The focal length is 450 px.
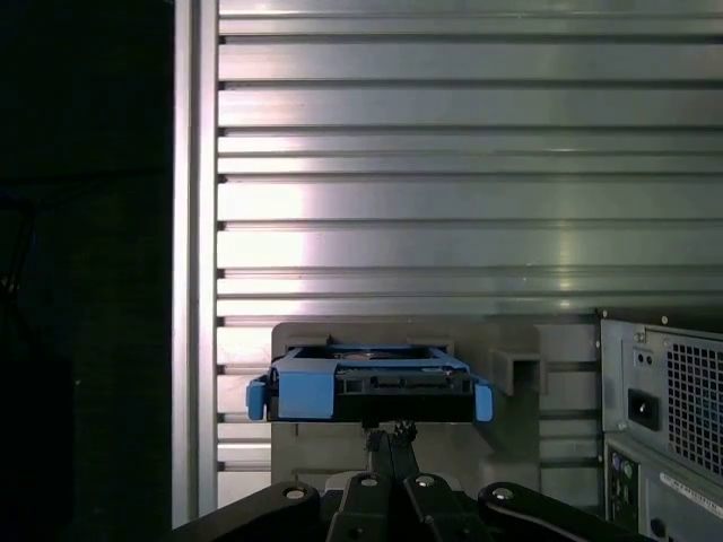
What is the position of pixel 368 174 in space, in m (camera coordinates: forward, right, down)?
(0.372, 0.006, -0.084)

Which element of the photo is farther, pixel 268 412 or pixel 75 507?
pixel 75 507

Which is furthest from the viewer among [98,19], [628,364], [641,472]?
[98,19]

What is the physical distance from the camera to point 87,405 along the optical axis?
1.159 metres

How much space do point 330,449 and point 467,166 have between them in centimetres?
25.7

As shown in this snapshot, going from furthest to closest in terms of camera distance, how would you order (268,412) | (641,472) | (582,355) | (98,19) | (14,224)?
(98,19) → (14,224) → (582,355) → (641,472) → (268,412)

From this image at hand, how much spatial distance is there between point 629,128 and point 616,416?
0.783 ft

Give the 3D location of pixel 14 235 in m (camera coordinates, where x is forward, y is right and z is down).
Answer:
(1.135, -0.893, -0.104)

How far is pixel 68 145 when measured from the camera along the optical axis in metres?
1.183

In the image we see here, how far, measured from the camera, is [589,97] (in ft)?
1.225

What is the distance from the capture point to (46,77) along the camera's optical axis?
1.193 meters

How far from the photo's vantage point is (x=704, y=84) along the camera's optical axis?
14.74 inches

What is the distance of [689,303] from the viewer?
0.371m

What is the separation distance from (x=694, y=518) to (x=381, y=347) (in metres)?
0.219

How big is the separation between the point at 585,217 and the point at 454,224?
11.1 centimetres

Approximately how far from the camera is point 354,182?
372 millimetres

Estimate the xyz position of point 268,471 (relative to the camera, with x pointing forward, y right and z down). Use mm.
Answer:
(364, -77, 160)

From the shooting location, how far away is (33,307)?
116.4 cm

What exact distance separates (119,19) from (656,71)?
52.97 inches

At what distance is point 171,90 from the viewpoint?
1.190 m

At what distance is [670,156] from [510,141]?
137mm

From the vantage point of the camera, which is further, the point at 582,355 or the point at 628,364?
the point at 582,355
